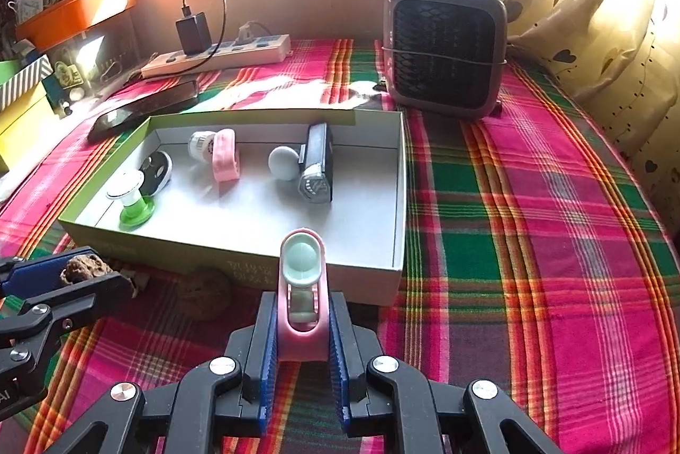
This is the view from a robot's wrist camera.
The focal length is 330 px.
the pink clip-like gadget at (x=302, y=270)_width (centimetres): 1.8
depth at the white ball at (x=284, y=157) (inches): 9.3
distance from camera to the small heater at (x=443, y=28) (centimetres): 23.1
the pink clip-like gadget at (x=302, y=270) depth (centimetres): 11.8
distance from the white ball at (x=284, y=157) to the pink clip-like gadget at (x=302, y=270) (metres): 0.134
